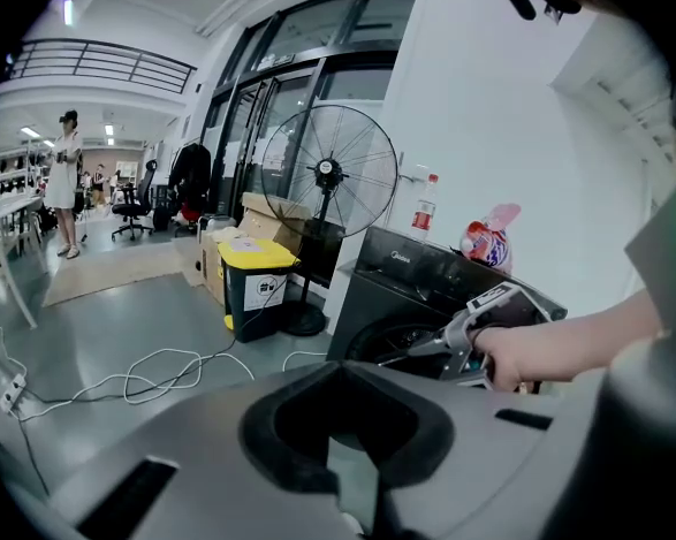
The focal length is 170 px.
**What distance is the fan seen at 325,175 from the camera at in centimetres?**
93.3

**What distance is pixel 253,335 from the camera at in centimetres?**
97.5

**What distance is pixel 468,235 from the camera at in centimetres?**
31.6

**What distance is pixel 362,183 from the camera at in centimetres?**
109.6

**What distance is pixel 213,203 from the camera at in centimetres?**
237.6

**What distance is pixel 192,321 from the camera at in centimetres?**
93.0

